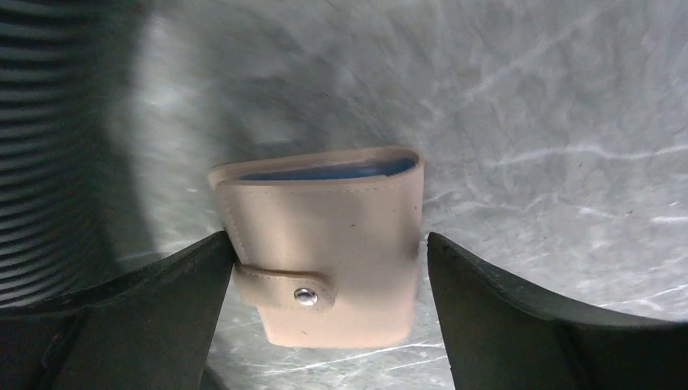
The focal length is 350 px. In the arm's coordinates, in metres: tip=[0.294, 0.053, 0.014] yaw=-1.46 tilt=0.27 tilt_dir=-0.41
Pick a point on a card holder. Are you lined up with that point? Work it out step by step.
Card holder: at (321, 210)
Going straight down, the gripper lands at: (328, 238)
Offset right in the image: about -0.004 m
Offset up in the image: about 0.027 m
Image right, in the arm's axes = (cos(yaw), sin(yaw)) = (cos(-1.46), sin(-1.46)) = (0.111, -0.994)
Image up, in the arm's axes = (-sin(yaw), cos(yaw)) = (0.994, 0.111)
Move = offset right * image right + offset up * image up = -0.004 * (0.111, -0.994) + 0.027 * (0.994, 0.111) = (0.026, 0.007) m
New position = tip + move = (0.294, 0.053) + (0.026, 0.007) = (0.320, 0.060) m
Distance to move = sqrt(0.026^2 + 0.007^2) = 0.027 m
Lined up (within 0.02 m)? 0.027 >= 0.02, so no
